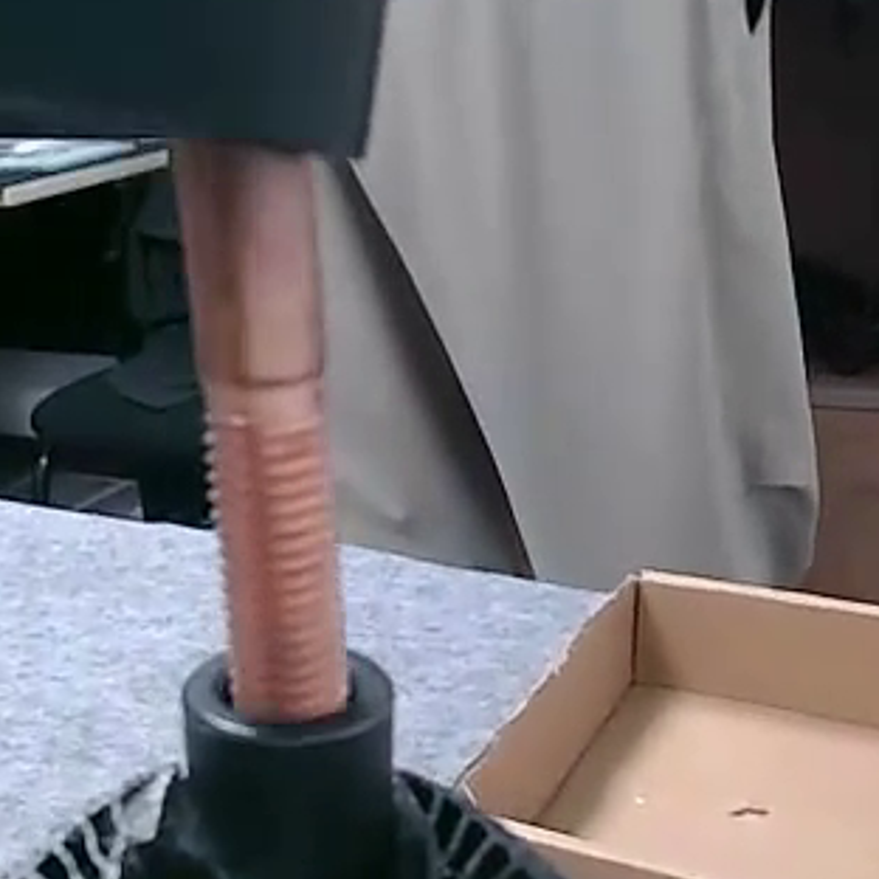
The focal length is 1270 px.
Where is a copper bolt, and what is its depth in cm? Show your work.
Location: (243, 195)
Edge pixels: (240, 145), (298, 720)
Size in the image = √((298 − 240)² + (720 − 145)²) = 578 px
True size ≈ 4.8 cm
Depth = focal length × true size / size in the image = 1270 × 4.8 / 578 = 10.5 cm
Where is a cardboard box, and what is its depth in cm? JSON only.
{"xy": [770, 776], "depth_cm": 38.8}
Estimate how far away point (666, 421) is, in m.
0.82
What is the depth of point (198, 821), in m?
0.12
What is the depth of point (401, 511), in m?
0.95
